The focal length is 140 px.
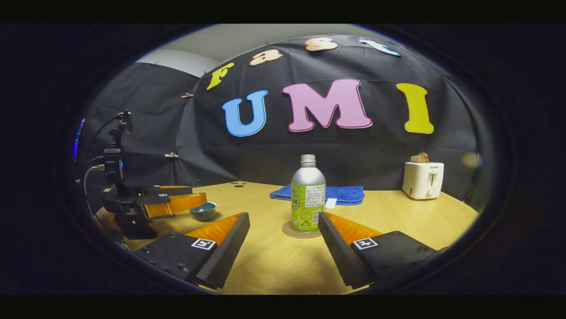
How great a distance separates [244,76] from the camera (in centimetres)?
58.7

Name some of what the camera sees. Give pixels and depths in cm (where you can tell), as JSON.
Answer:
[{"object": "bottle", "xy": [307, 200], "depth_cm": 22.6}, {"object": "teacup", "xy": [203, 212], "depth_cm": 27.0}, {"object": "white toaster", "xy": [422, 180]}, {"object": "stand", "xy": [115, 150]}]

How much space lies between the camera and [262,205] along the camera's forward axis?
0.427m

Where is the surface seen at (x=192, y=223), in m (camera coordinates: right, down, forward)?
(-0.234, 0.156, 0.253)

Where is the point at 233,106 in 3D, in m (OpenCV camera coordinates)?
(-0.285, -0.414, 0.644)

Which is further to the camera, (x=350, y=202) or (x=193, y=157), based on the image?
(x=193, y=157)

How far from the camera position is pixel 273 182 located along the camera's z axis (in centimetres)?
73.1

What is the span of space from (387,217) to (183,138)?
3.360 ft

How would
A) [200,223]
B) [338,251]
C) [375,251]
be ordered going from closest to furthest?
1. [375,251]
2. [338,251]
3. [200,223]

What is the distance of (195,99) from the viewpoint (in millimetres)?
625

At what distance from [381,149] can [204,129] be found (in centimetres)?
95.8

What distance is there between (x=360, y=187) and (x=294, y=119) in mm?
456

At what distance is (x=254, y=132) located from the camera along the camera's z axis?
2.176 ft

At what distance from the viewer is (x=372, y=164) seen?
0.510 m

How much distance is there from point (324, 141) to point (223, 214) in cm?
51.3

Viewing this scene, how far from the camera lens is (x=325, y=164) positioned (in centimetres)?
59.0

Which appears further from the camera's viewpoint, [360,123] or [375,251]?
[360,123]

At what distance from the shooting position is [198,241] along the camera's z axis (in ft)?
0.229
